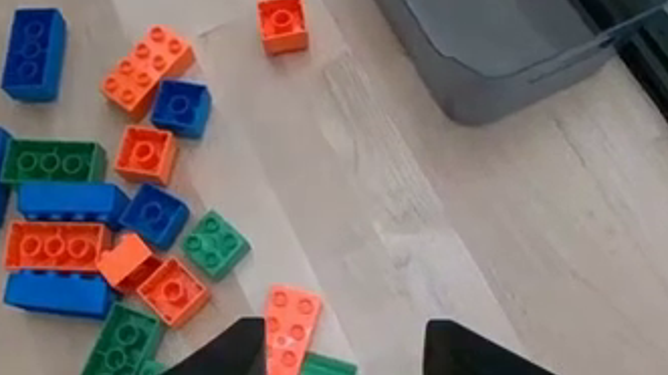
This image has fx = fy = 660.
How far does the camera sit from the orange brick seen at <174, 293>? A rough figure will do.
16 inches
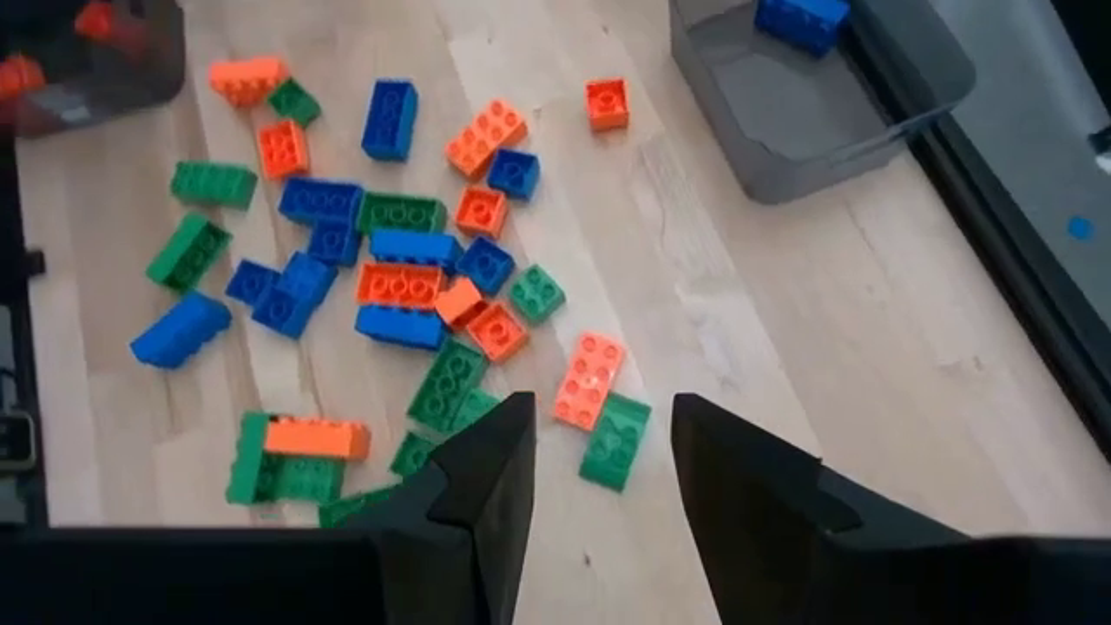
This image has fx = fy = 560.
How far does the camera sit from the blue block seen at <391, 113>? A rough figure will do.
18 inches
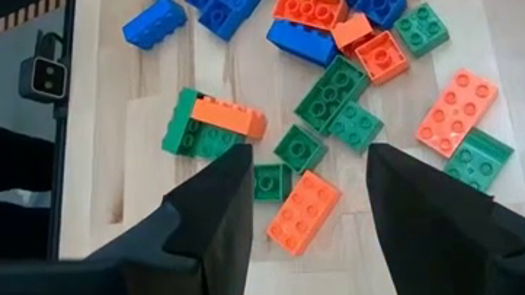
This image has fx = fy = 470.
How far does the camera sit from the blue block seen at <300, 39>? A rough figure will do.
16 inches
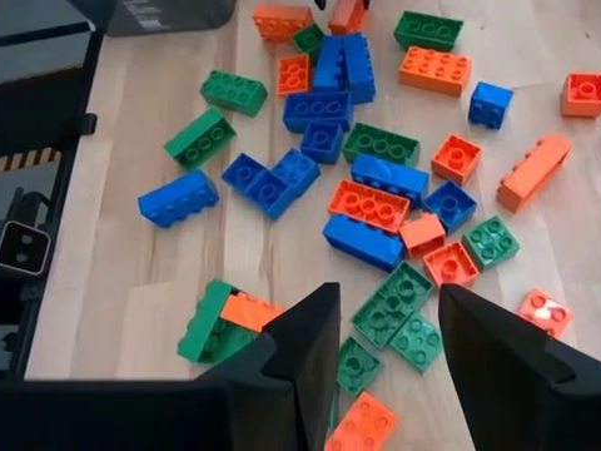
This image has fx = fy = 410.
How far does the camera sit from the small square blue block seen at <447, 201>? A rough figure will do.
13 inches
